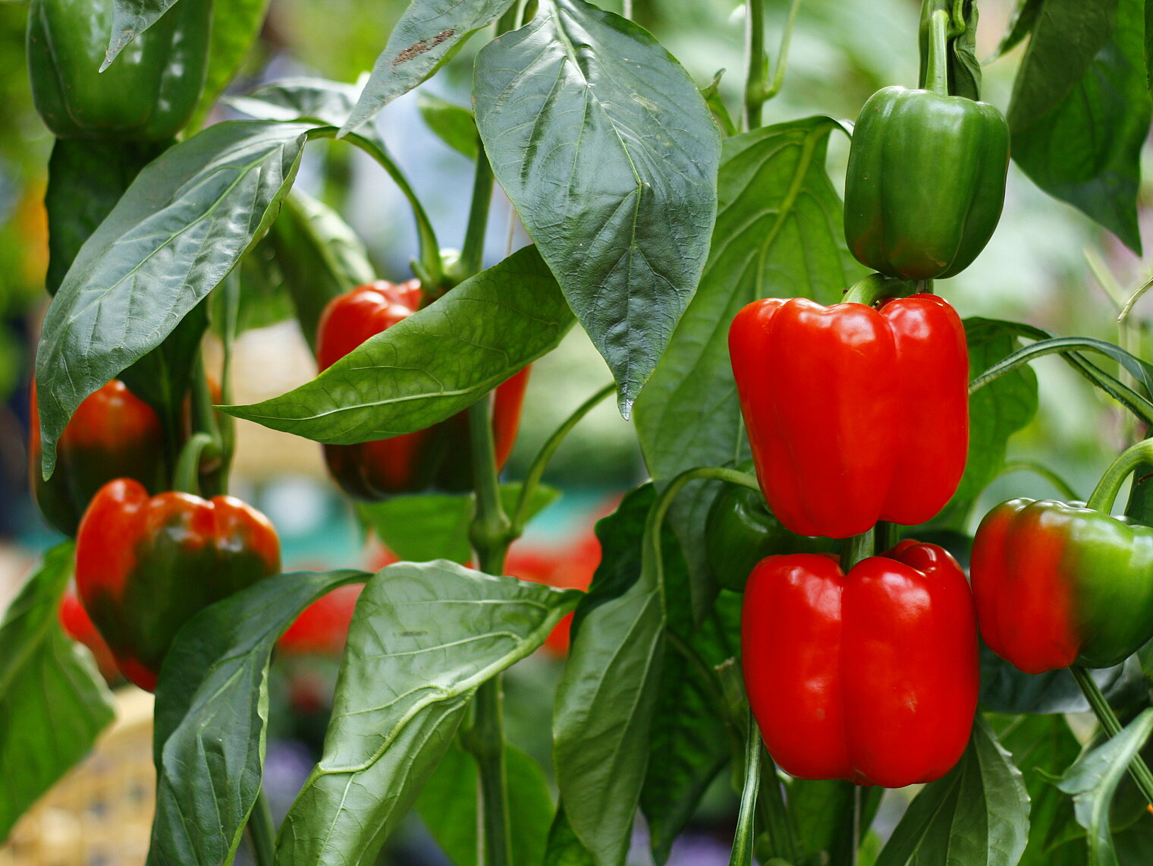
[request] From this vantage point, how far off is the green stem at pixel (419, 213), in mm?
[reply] 622 mm
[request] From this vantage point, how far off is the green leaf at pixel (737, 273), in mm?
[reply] 594 mm
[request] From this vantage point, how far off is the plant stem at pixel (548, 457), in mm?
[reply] 653 mm
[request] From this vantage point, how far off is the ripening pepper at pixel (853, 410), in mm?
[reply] 502 mm
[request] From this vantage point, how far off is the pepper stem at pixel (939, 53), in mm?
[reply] 509 mm
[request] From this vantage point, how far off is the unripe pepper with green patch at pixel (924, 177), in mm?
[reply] 492 mm
